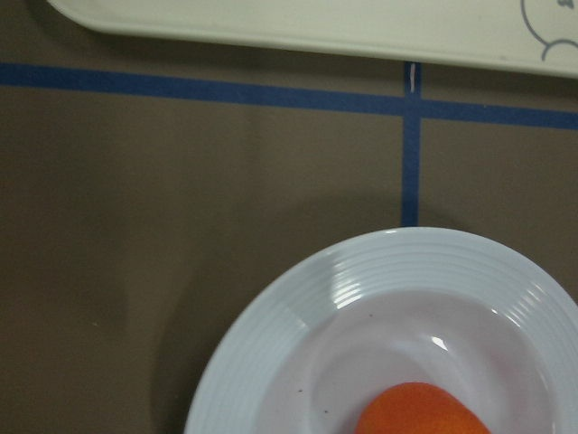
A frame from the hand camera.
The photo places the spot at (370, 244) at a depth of 0.184m.
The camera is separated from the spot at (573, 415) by 0.207m.
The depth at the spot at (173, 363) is 0.204m.
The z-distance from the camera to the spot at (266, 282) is 0.212m.
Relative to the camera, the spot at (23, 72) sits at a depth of 0.191m.
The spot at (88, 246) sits 0.197m from the camera.
